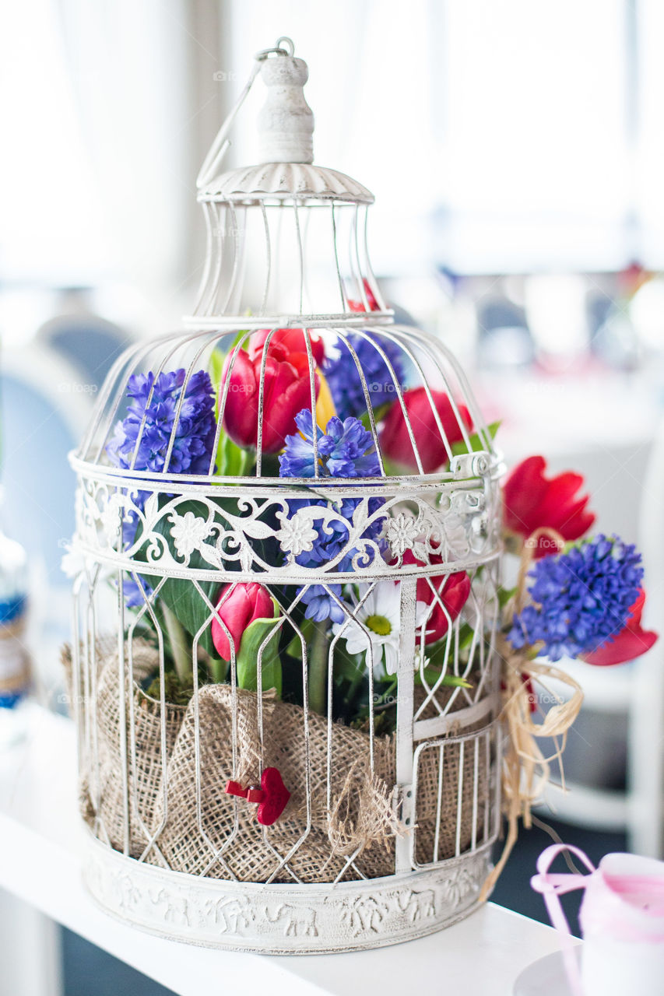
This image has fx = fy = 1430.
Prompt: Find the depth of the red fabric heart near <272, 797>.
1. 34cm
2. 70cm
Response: 2

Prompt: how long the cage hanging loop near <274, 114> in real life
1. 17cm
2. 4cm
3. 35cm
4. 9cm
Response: 4

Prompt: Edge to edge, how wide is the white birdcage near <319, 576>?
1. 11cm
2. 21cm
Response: 2

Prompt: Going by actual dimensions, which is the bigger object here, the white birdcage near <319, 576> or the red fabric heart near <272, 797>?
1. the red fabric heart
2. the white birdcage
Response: 2

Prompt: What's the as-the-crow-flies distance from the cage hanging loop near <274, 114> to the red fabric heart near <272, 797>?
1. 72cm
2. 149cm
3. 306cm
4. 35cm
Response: 4

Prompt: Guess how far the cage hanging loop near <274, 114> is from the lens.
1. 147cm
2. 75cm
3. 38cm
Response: 2

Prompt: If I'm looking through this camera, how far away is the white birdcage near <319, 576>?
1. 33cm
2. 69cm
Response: 2

